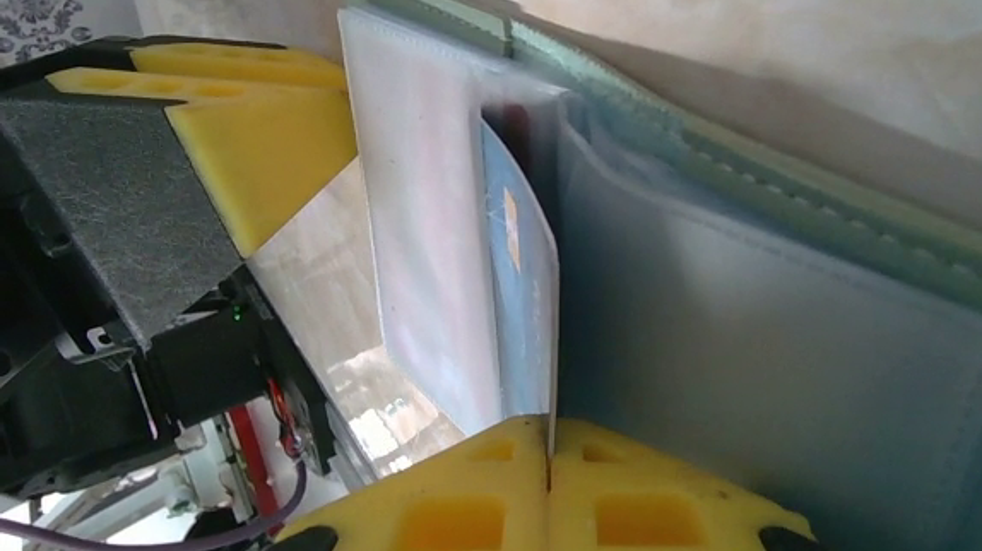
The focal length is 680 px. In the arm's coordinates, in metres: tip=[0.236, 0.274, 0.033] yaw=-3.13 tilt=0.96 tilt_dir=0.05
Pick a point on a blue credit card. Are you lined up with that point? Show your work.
Blue credit card: pixel (522, 278)
Where the gripper would land, going straight down: (626, 411)
Offset right in the image ~ -0.021 m
Offset up in the image ~ 0.014 m
Image right, in the arm's axes = (cos(yaw), sin(yaw)) = (cos(-3.13), sin(-3.13)) = (-1.000, -0.012)
Image up, in the arm's axes = (-sin(yaw), cos(yaw)) = (0.012, -1.000)
Move = offset right * image right + offset up * image up = -0.021 * (-1.000, -0.012) + 0.014 * (0.012, -1.000) = (0.021, -0.014) m
Target = tip + move = (0.236, 0.274) + (0.021, -0.014) = (0.257, 0.260) m
Distance to move = sqrt(0.021**2 + (-0.014)**2) = 0.025 m
Lined up (within 0.02 m)? 0.025 >= 0.02, so no
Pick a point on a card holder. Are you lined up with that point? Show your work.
Card holder: pixel (770, 348)
Where the gripper would land, going straight down: (626, 411)
Offset right in the image ~ 0.020 m
Offset up in the image ~ 0.025 m
Image right, in the arm's axes = (cos(yaw), sin(yaw)) = (cos(-3.13), sin(-3.13)) = (-1.000, -0.012)
Image up, in the arm's axes = (-sin(yaw), cos(yaw)) = (0.012, -1.000)
Move = offset right * image right + offset up * image up = 0.020 * (-1.000, -0.012) + 0.025 * (0.012, -1.000) = (-0.020, -0.025) m
Target = tip + move = (0.236, 0.274) + (-0.020, -0.025) = (0.216, 0.249) m
Distance to move = sqrt((-0.020)**2 + (-0.025)**2) = 0.032 m
Lined up (within 0.02 m)? 0.032 >= 0.02, so no
